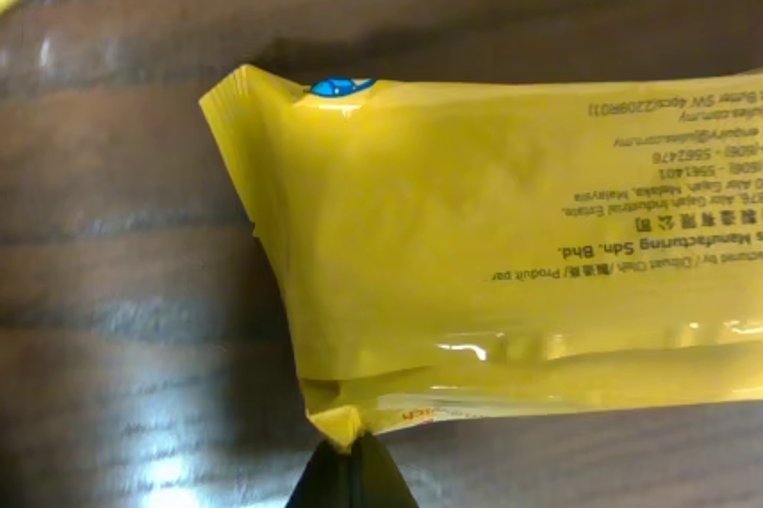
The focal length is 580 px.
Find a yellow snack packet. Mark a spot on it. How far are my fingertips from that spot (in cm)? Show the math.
Where the fingertips would meet: at (341, 482), depth ≈ 9.5 cm
Yellow snack packet: at (583, 246), depth ≈ 9.1 cm
Ahead = object depth − fingertip depth = 9.1 − 9.5 = -0.4 cm
Right of the fingertips ≈ 3.8 cm
Down from the fingertips ≈ -3.9 cm
Total distance = √(ahead² + right² + down²) = √((-0.4)² + 3.8² + (-3.9)²) = 5.5 cm
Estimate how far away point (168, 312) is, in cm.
10.3
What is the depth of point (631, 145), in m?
0.090
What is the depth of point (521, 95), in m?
0.091
